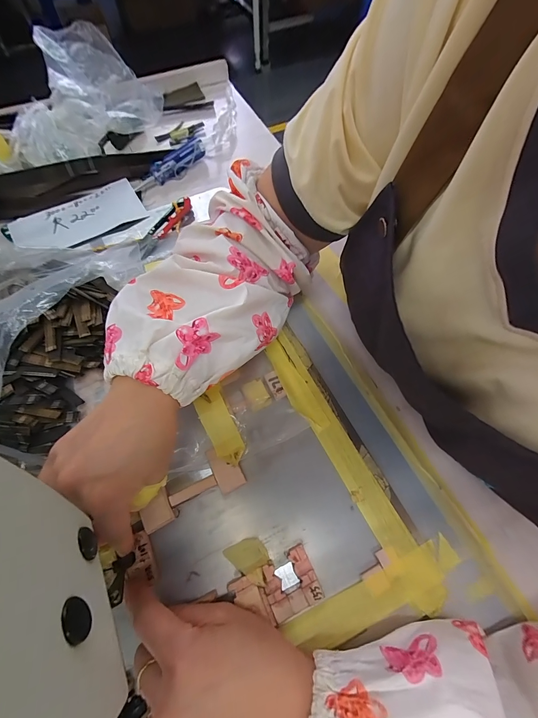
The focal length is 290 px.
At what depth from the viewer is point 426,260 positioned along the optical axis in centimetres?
18.0

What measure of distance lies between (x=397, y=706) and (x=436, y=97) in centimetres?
29.8

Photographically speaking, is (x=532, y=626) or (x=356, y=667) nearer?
(x=356, y=667)

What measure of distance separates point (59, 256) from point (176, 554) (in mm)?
333

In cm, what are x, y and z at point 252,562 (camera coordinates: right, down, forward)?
(-1.3, 15.0, 19.4)

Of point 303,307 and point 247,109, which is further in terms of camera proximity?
point 247,109

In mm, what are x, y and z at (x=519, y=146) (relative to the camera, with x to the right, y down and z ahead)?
(111, -92, 142)

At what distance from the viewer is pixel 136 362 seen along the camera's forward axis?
0.585ft

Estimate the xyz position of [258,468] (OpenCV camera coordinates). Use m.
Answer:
(-0.009, 0.094, 0.230)

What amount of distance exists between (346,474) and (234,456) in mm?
92

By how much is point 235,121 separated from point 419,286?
462 mm

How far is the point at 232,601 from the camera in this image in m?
0.178

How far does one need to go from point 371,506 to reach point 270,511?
79 millimetres

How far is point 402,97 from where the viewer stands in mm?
172

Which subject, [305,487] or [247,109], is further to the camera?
[247,109]

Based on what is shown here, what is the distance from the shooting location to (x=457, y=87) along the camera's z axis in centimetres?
15.5

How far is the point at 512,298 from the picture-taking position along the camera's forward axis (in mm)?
157

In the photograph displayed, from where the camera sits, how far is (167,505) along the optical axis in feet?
0.688

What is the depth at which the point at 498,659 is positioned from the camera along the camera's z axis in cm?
15.1

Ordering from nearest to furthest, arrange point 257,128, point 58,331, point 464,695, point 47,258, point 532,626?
1. point 464,695
2. point 532,626
3. point 58,331
4. point 47,258
5. point 257,128

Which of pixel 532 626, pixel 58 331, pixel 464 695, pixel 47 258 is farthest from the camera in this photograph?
pixel 47 258

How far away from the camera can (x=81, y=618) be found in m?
0.080

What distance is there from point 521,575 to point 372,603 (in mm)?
117
